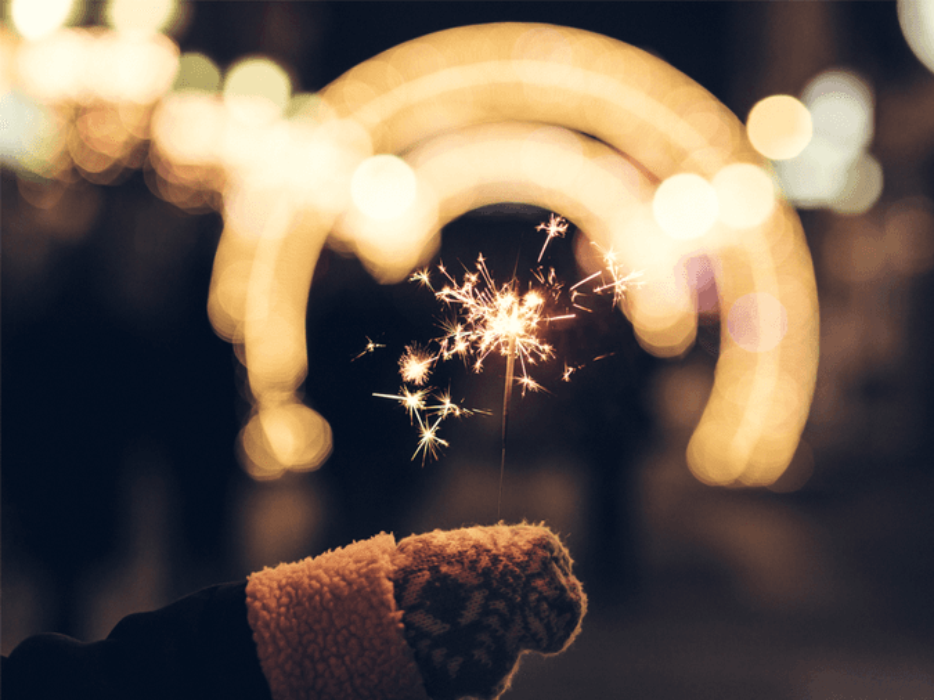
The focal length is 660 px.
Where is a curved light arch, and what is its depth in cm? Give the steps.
Position in the image: (605, 115)
Edge pixels: (318, 111), (817, 314)
Size in the image = sqrt((817 - 318)^2 + (314 - 111)^2) = 539 px
Real size: about 350.0 cm
Distance = focal length * real size / size in the image = 660 * 350.0 / 539 = 428.6 cm
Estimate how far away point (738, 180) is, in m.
5.085
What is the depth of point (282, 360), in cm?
351.3
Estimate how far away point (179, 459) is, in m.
5.682
